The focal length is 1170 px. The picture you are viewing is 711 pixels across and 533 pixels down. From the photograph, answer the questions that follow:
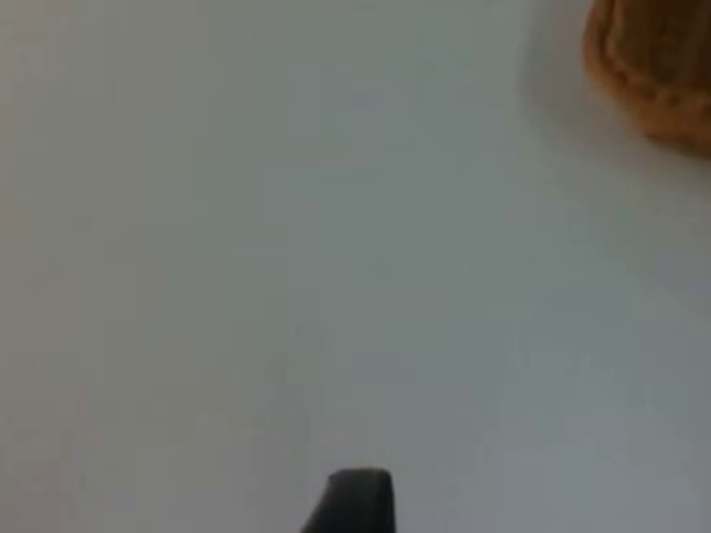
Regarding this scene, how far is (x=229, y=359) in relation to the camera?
487 millimetres

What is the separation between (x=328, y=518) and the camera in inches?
4.14

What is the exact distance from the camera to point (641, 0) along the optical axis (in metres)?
0.527

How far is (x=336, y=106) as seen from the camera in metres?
0.556

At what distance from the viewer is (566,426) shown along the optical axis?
1.555ft

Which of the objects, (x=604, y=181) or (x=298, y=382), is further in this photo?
(x=604, y=181)

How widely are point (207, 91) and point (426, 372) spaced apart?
17.7 centimetres

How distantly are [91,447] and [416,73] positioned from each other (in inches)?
9.19

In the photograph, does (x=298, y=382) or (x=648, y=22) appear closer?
(x=298, y=382)

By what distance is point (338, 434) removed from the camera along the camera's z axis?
470 mm

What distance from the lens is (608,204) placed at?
1.740 feet

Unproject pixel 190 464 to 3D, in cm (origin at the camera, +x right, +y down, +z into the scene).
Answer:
(-6.3, 7.6, 46.3)

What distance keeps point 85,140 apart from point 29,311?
89 mm

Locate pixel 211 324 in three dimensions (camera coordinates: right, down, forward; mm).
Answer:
(-60, 24, 495)

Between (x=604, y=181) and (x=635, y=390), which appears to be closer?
(x=635, y=390)

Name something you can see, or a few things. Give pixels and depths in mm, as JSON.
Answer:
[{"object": "basket", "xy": [698, 102], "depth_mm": 482}]

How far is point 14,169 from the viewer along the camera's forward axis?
53.3 centimetres

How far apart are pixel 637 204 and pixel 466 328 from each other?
0.104m
